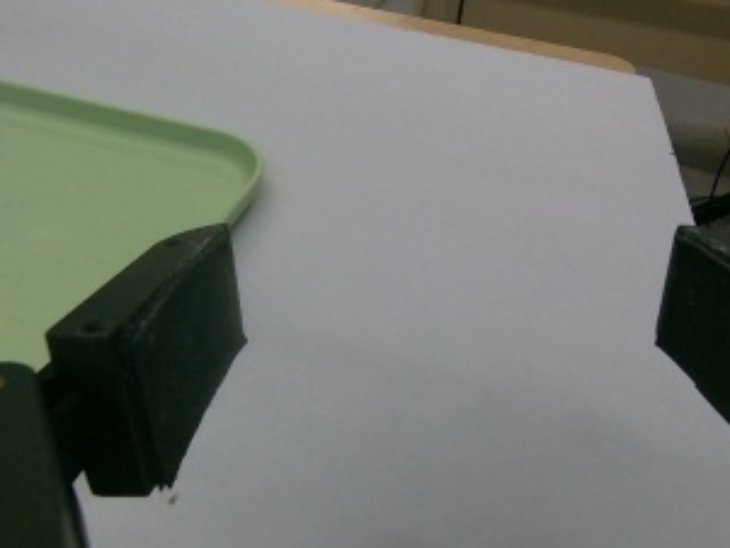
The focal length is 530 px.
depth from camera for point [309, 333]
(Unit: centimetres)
18.3

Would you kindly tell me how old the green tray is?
I'm sorry, but its age can't be determined from this photo.

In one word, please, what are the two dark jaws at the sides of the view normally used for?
Gripping

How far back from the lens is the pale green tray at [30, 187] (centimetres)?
23.4

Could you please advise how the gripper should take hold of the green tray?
Close the jaws gently on its raised rim and keep it level while lifting.

